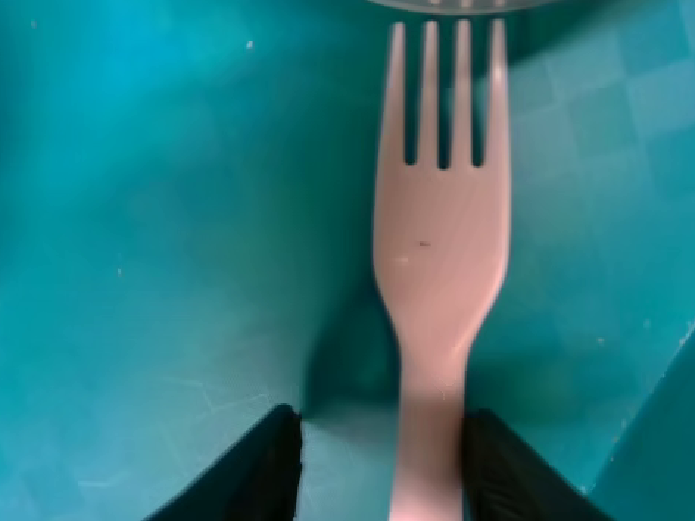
What's the range from the camera to the spot at <632, 125>? (in millimeters) Digits only. 86
camera to the spot at <636, 264> distance pls
(in millimeters) Digits only. 91
The spot at <479, 345> to the spot at <427, 83>, how far? (in millimeters) Digits only. 53
Give me the depth of the spot at <479, 345>. (in millimeters) Digits only. 97
